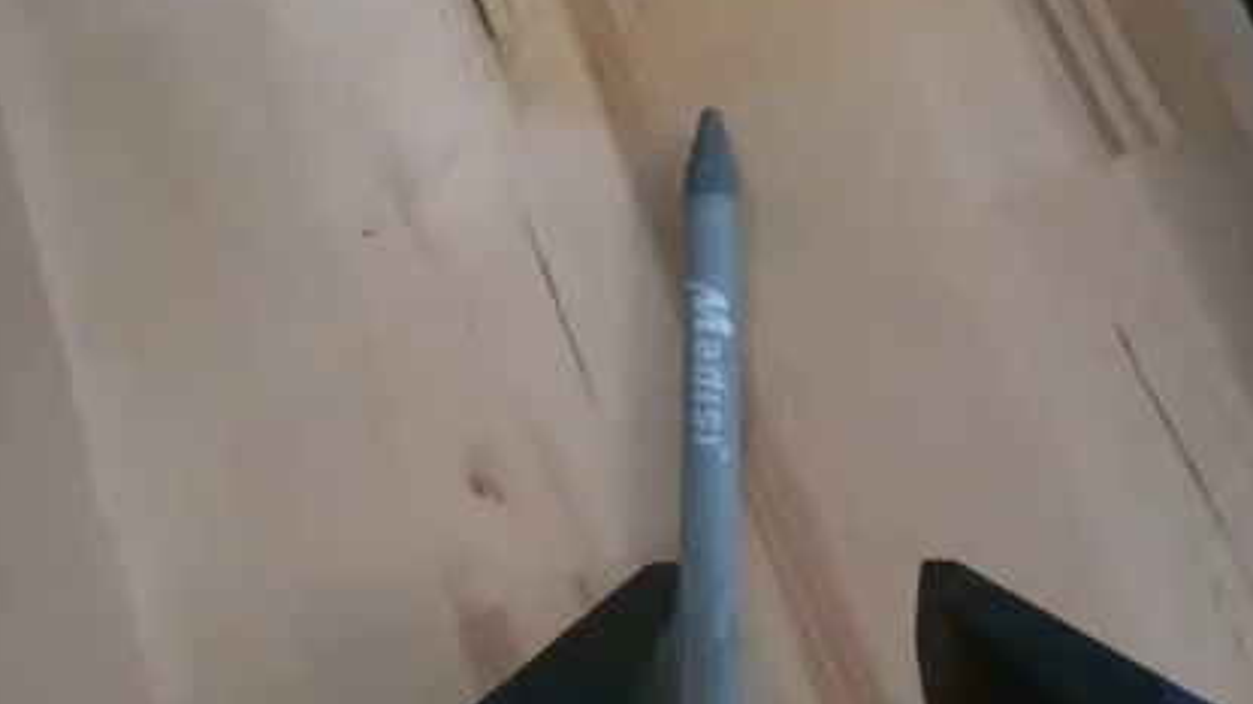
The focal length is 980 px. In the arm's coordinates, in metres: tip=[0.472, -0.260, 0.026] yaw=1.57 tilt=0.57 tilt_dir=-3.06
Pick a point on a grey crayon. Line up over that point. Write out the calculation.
Grey crayon: at (708, 415)
Going straight down, the gripper lands at: (806, 606)
Error right in the picture ≈ -0.013 m
Error up in the picture ≈ 0.025 m
Picture right, in the arm's axes = (cos(yaw), sin(yaw)) = (cos(1.57), sin(1.57)) = (0.001, 1.000)
Picture up, in the arm's axes = (-sin(yaw), cos(yaw)) = (-1.000, 0.001)
Move = error right × picture right + error up × picture up = -0.013 × (0.001, 1.000) + 0.025 × (-1.000, 0.001) = (-0.025, -0.013) m
New position = tip + move = (0.472, -0.260) + (-0.025, -0.013) = (0.447, -0.273) m
Distance to move = √((-0.025)² + (-0.013)²) = 0.028 m
Lined up to begin with (within 0.02 m)? 0.028 ≥ 0.02, so no
